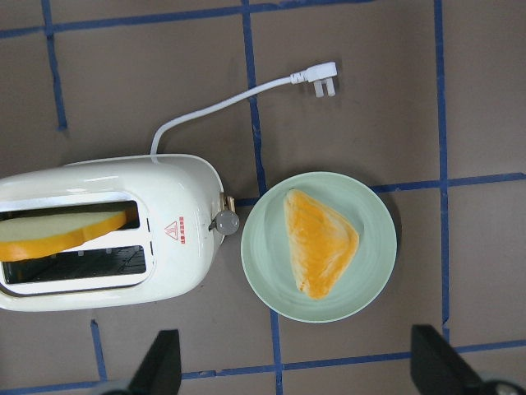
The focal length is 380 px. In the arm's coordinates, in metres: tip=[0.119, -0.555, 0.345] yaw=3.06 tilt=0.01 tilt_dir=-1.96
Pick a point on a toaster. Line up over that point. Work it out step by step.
Toaster: at (152, 259)
Spot straight below the gripper: (274, 219)
Gap right in the image ~ -0.115 m
Gap up in the image ~ -0.012 m
Image right, in the arm's axes = (cos(yaw), sin(yaw)) = (cos(3.06), sin(3.06)) = (-0.997, 0.082)
Image up, in the arm's axes = (-sin(yaw), cos(yaw)) = (-0.082, -0.997)
Move = gap right * image right + gap up * image up = -0.115 * (-0.997, 0.082) + (-0.012) * (-0.082, -0.997) = (0.116, 0.003) m
Target = tip + move = (0.119, -0.555) + (0.116, 0.003) = (0.235, -0.552) m
Distance to move = sqrt(0.116**2 + 0.003**2) = 0.116 m
Lined up to begin with (within 0.02 m)? 0.116 >= 0.02, so no
